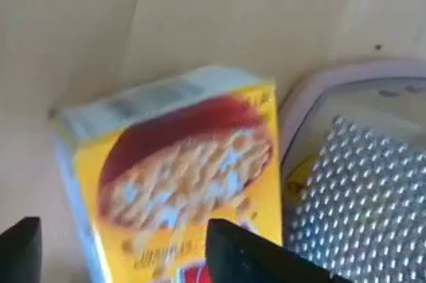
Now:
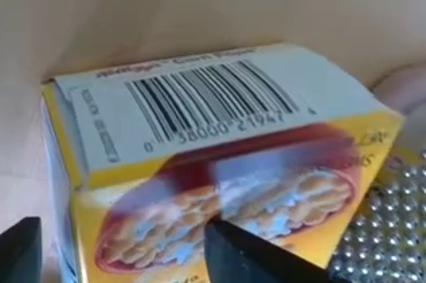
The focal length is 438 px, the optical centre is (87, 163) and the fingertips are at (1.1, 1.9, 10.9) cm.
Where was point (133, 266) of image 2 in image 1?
[132, 224]
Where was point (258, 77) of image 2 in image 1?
[186, 83]
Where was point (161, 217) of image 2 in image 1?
[143, 181]
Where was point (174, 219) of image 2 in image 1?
[153, 183]
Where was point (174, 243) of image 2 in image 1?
[160, 206]
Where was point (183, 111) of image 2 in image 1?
[135, 106]
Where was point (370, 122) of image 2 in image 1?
[256, 89]
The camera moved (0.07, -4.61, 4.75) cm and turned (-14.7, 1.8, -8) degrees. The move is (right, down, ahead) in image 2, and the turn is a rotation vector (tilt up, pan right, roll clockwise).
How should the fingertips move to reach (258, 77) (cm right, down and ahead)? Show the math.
Match in image 1: (186, 83)
Lens distortion: small
Corrected for the turn = (186, 83) rotated by (14.7, -1.8, 8) degrees = (198, -25)
Disparity in y = -25 - 77 = -102 px
Pixels from centre = -25 - 163 = -188 px
Depth = (focal length * move down - pixels from centre * move ahead) / disparity = (438 * (-4.61) - (-188) * 4.75) / (-102) = (-2019.18 - (-893)) / (-102) = -1126.18 / (-102) = 11.0 cm
Right of the camera = (x - centre x) * depth / focal length = (258 - 87) * 11.0 / 438 = 4.3 cm
Down from the camera = (y - centre y) * depth / focal length = (77 - 163) * 11.0 / 438 = -2.2 cm
Offset = (right, down, depth) - fingertips = (4.3, -2.2, 11.0) - (1.1, 1.9, 10.9) = (3.2, -4.1, 0.1) cm
Between the fingers? no
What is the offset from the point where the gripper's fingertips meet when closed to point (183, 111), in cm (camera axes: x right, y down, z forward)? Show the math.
Match in image 1: (135, 106)
Lens distortion: small
Corrected for the turn = (135, 106) rotated by (14.7, -1.8, 8) degrees = (140, -7)
Disparity in y = -7 - 111 = -118 px
Pixels from centre = -7 - 163 = -170 px
Depth = (focal length * move down - pixels from centre * move ahead) / disparity = (438 * (-4.61) - (-170) * 4.75) / (-118) = (-2019.18 - (-807.5)) / (-118) = -1211.68 / (-118) = 10.3 cm
Right of the camera = (x - centre x) * depth / focal length = (183 - 87) * 10.3 / 438 = 2.3 cm
Down from the camera = (y - centre y) * depth / focal length = (111 - 163) * 10.3 / 438 = -1.2 cm
Offset = (right, down, depth) - fingertips = (2.3, -1.2, 10.3) - (1.1, 1.9, 10.9) = (1.2, -3.1, -0.6) cm
Between the fingers? no
